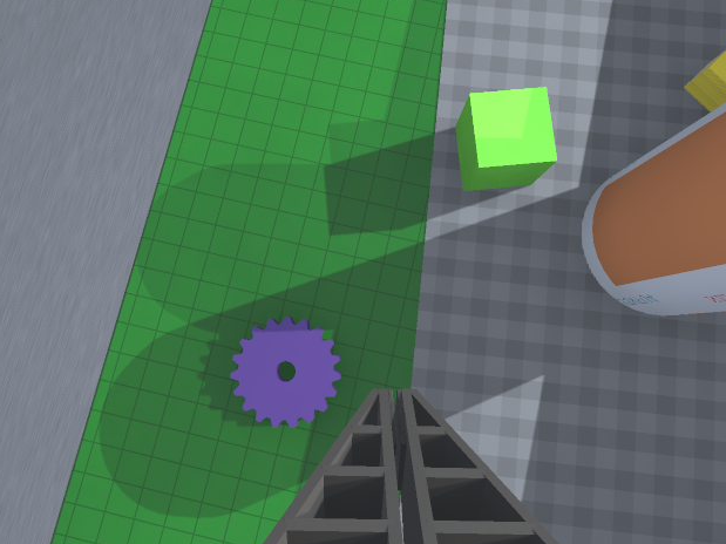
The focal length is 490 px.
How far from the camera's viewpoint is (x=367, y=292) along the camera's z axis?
0.774ft

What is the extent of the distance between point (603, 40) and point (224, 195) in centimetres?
21.0

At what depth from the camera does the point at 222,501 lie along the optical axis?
223 millimetres

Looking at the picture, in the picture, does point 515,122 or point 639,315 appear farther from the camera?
point 639,315

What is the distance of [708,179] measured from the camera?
148mm

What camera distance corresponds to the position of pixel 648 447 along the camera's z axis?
226mm

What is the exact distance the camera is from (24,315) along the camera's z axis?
36.35 inches

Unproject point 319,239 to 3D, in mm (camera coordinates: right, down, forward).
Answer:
(-21, -16, 240)

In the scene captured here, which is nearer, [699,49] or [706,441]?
[706,441]

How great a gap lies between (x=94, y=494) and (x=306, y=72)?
22.8cm

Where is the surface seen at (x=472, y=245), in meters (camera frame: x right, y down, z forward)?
(0.053, -0.013, 0.239)

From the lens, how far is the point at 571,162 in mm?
244

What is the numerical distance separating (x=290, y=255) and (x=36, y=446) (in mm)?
924

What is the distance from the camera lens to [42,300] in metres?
0.927

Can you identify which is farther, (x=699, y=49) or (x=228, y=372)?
(x=699, y=49)

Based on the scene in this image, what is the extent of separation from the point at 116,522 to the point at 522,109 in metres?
0.260

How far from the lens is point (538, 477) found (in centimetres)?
22.4
